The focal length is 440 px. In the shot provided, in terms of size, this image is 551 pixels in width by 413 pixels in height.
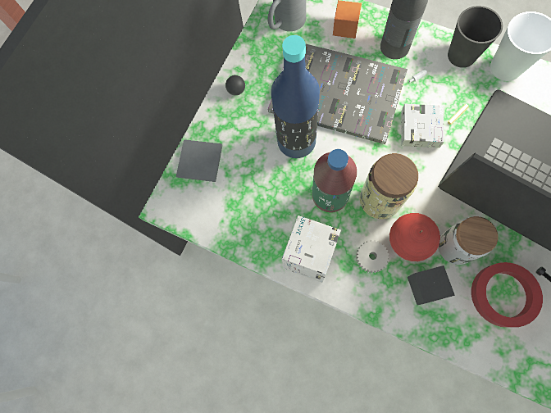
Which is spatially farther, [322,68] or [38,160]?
[322,68]

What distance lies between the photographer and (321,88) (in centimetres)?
87.6

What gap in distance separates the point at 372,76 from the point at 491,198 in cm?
33.6

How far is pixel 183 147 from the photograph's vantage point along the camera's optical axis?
0.87 m

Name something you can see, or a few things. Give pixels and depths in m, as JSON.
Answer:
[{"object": "tile", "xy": [199, 161], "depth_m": 0.856}, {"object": "block", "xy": [346, 19], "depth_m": 0.869}]

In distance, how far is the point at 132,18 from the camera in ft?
2.56

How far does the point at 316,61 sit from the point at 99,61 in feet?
1.36

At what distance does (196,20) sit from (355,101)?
0.42m

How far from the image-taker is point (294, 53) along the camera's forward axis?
0.57m

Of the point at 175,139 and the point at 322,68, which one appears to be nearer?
the point at 322,68

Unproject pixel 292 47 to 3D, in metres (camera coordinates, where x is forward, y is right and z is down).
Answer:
(0.573, 0.022, -0.208)

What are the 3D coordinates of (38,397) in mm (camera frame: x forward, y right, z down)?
(1441, -777, 629)

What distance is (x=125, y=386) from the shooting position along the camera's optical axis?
56.51 inches

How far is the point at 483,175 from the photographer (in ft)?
2.10

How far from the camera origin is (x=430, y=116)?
0.83 meters

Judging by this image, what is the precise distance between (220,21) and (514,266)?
863 mm

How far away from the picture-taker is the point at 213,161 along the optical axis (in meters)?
0.85
